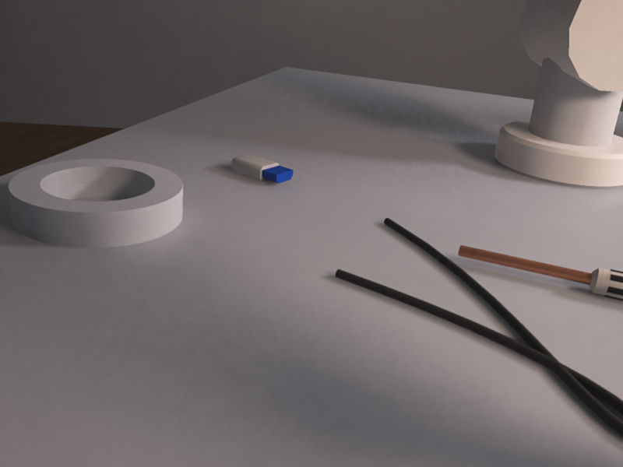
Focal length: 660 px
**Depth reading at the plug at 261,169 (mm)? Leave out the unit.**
562

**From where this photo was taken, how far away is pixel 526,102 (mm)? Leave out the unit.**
1056

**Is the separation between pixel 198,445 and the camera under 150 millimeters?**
Nope

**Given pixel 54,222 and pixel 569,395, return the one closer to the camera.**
pixel 569,395

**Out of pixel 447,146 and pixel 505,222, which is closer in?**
pixel 505,222

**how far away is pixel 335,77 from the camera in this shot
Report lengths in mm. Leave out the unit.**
1120

